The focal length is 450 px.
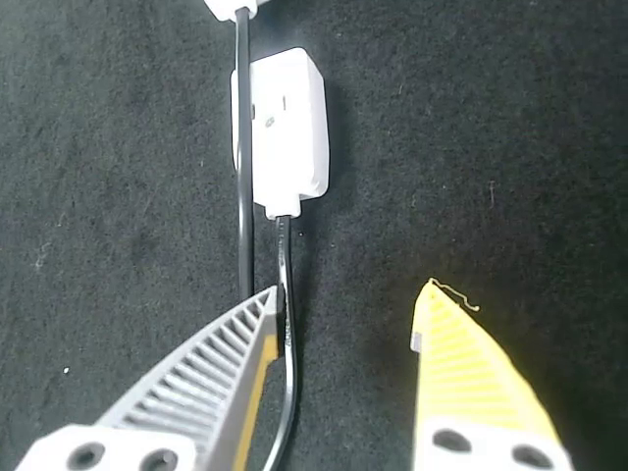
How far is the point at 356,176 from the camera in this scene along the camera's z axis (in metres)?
0.156

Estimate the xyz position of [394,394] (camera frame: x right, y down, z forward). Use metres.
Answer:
(0.029, 0.051, 0.139)

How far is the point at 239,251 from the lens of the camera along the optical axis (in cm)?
15.5

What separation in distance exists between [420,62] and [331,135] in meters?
0.039

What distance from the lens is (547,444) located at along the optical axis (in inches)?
2.80

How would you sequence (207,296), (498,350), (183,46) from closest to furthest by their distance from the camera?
(498,350) → (207,296) → (183,46)

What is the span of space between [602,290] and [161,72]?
18.6 centimetres

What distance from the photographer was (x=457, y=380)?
90 millimetres

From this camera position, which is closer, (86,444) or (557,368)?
(86,444)

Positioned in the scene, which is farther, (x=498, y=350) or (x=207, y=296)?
(x=207, y=296)

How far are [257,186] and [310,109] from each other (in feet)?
0.101

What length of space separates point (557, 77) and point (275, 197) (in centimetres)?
9.6

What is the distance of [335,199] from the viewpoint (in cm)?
15.8

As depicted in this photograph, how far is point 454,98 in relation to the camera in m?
0.149

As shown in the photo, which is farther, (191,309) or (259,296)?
(191,309)

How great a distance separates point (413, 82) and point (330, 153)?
0.037 metres

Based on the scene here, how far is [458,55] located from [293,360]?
11.7 cm

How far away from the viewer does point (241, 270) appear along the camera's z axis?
155 mm

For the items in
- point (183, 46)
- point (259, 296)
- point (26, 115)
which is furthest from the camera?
point (26, 115)

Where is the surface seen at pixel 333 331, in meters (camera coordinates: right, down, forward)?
(0.010, 0.034, 0.150)

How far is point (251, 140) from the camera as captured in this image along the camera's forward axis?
0.149m

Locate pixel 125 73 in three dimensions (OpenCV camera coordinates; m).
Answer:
(-0.082, -0.072, 0.208)

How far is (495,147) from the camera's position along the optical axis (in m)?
0.142
